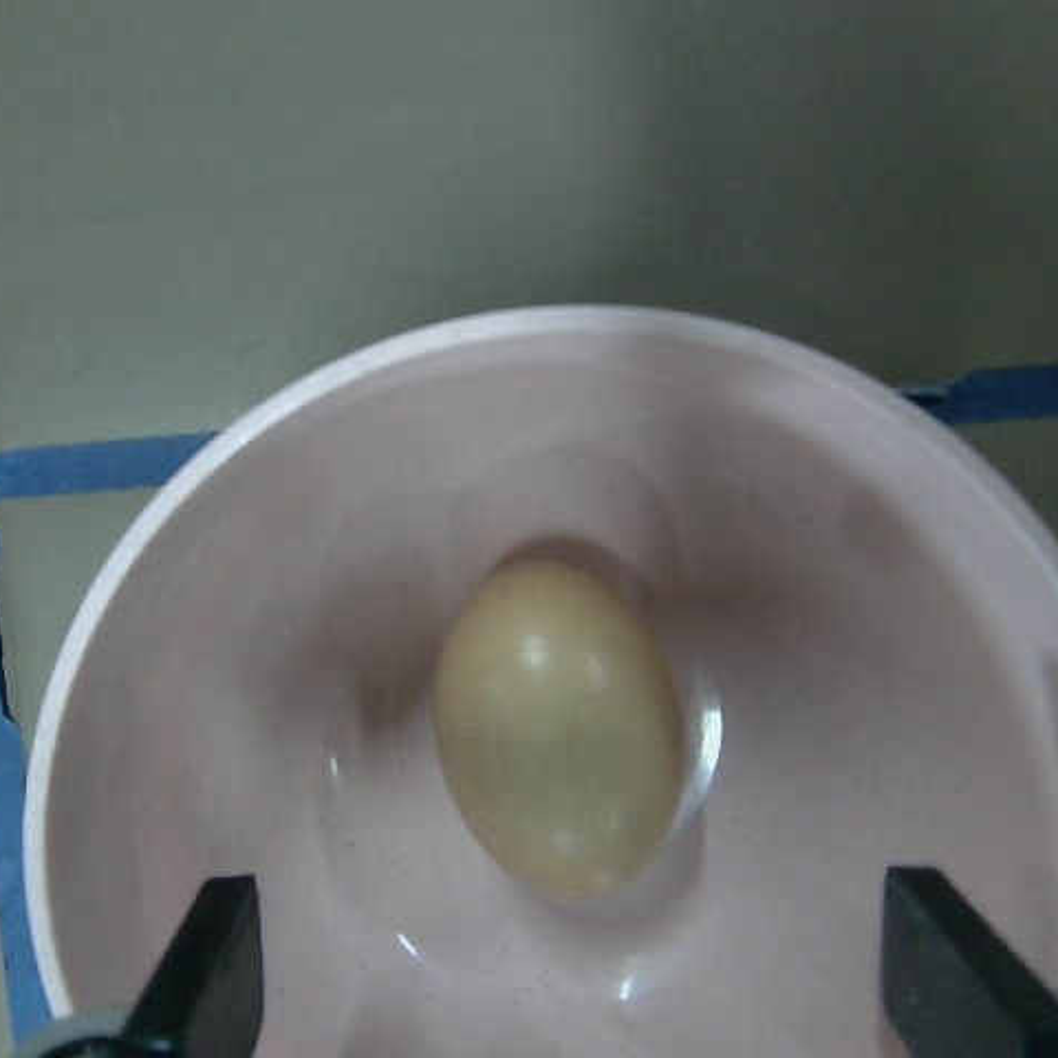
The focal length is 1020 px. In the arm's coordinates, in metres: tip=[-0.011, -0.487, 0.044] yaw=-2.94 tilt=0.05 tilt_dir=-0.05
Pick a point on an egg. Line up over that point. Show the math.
Egg: at (558, 721)
Spot straight below the gripper: (561, 872)
Error right in the picture ~ -0.001 m
Error up in the picture ~ 0.026 m
Picture right, in the arm's axes = (cos(yaw), sin(yaw)) = (cos(-2.94), sin(-2.94)) = (-0.980, -0.200)
Picture up, in the arm's axes = (-sin(yaw), cos(yaw)) = (0.200, -0.980)
Move = error right * picture right + error up * picture up = -0.001 * (-0.980, -0.200) + 0.026 * (0.200, -0.980) = (0.006, -0.025) m
Target = tip + move = (-0.011, -0.487) + (0.006, -0.025) = (-0.005, -0.512) m
Distance to move = sqrt(0.006**2 + (-0.025)**2) = 0.026 m
Lined up to begin with (within 0.02 m)? 0.026 >= 0.02, so no
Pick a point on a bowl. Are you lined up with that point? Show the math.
Bowl: at (902, 651)
Spot straight below the gripper: (561, 872)
Error right in the picture ~ 0.056 m
Error up in the picture ~ 0.038 m
Picture right, in the arm's axes = (cos(yaw), sin(yaw)) = (cos(-2.94), sin(-2.94)) = (-0.980, -0.200)
Picture up, in the arm's axes = (-sin(yaw), cos(yaw)) = (0.200, -0.980)
Move = error right * picture right + error up * picture up = 0.056 * (-0.980, -0.200) + 0.038 * (0.200, -0.980) = (-0.047, -0.048) m
Target = tip + move = (-0.011, -0.487) + (-0.047, -0.048) = (-0.058, -0.535) m
Distance to move = sqrt((-0.047)**2 + (-0.048)**2) = 0.067 m
Lined up (within 0.02 m)? 0.067 >= 0.02, so no
